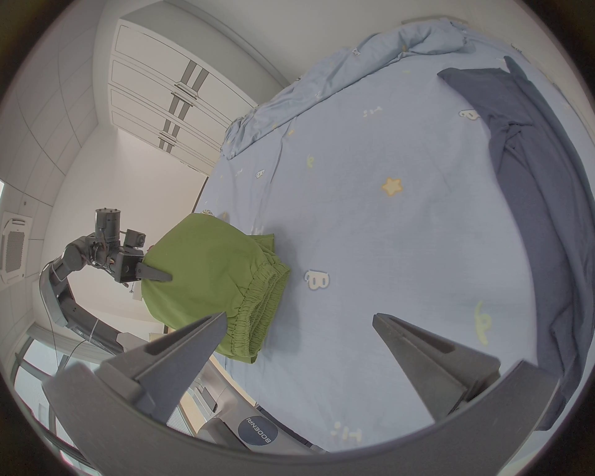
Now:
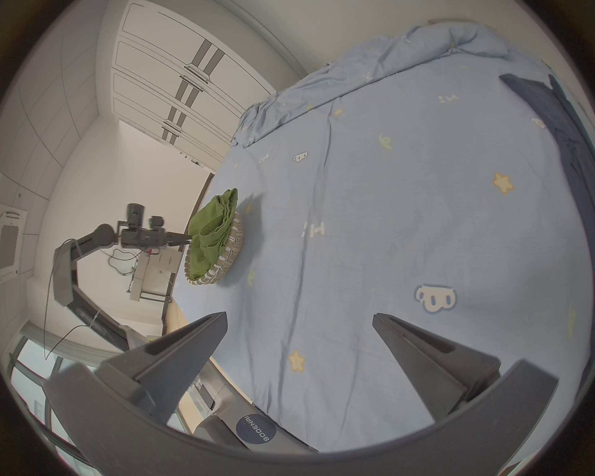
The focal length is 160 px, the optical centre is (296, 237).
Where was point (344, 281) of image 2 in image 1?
hidden
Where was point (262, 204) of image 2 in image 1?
[232, 212]
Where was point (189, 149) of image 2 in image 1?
[184, 156]
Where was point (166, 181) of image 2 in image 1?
[164, 186]
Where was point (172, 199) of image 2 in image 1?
[170, 203]
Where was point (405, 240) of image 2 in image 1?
[302, 238]
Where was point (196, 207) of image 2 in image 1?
[194, 208]
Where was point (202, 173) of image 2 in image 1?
[198, 178]
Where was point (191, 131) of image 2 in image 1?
[185, 141]
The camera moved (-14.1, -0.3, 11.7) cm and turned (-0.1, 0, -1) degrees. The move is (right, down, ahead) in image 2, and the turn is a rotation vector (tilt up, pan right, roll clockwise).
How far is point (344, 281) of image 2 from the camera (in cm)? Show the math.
In image 1: hidden, so can't triangulate
Depth by eye ≈ 23.5 cm
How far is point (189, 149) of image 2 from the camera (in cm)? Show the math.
In image 1: (184, 156)
Lens distortion: too large to triangulate
Depth by eye ≈ 163.5 cm
